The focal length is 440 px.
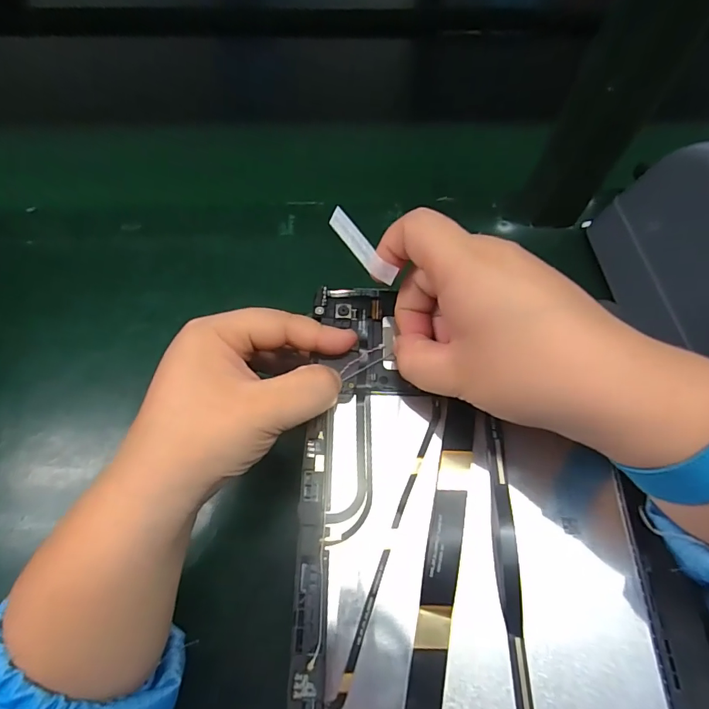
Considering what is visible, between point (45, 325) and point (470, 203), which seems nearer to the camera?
point (45, 325)

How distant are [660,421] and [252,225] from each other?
1.145ft

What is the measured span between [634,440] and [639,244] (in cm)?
23.1

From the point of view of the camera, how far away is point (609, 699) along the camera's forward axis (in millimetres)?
165

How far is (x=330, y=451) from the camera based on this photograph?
7.85 inches

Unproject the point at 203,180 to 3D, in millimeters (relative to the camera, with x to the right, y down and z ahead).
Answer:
(-166, -190, 477)

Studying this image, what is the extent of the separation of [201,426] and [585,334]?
15.1cm

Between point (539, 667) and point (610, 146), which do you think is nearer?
point (539, 667)

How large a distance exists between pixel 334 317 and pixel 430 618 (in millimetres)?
144

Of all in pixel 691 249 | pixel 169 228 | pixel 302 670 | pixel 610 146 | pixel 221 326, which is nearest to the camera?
pixel 302 670

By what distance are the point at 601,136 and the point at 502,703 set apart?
0.36 m

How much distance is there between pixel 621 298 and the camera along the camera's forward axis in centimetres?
34.1

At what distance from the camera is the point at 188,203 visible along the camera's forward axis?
0.42 metres

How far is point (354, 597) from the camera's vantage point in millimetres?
176

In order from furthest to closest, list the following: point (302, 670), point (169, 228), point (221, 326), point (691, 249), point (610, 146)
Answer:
point (169, 228) → point (610, 146) → point (691, 249) → point (221, 326) → point (302, 670)

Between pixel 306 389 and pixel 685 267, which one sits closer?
pixel 306 389

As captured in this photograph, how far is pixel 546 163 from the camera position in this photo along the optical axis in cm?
37.0

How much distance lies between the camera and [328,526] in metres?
0.18

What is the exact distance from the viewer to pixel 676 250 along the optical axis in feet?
0.96

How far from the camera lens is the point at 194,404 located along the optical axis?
7.06 inches

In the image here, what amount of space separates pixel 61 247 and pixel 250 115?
1.855 feet

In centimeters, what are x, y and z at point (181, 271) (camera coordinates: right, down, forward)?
(-14.3, -6.9, 36.2)

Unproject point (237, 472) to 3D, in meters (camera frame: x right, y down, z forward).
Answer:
(-0.050, 0.050, 0.185)
